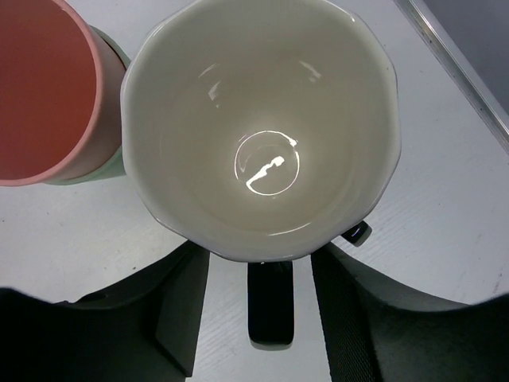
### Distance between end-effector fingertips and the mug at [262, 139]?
approx 4.4 centimetres

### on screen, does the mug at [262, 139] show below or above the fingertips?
above

